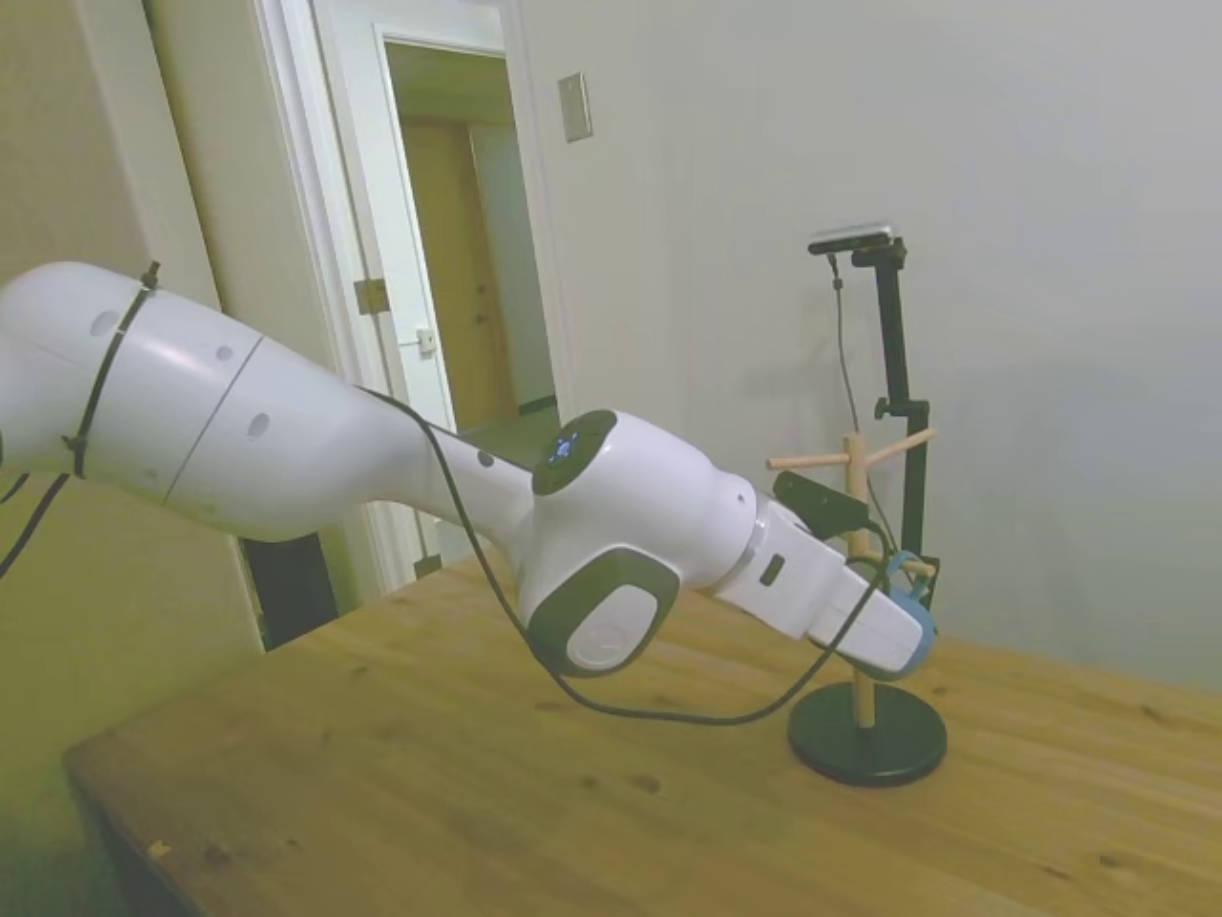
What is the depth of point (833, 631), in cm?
47.1
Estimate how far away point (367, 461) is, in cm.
42.0
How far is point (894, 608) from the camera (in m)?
0.47
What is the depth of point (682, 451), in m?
0.48
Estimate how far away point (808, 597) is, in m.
0.47
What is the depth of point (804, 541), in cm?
48.0
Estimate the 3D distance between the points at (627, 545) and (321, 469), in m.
0.18
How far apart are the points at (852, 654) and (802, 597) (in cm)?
5.1
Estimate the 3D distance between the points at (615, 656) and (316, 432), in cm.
22.1
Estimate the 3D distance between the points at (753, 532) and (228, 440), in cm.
31.4
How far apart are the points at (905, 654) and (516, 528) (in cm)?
28.2
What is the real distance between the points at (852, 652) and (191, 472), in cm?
39.0
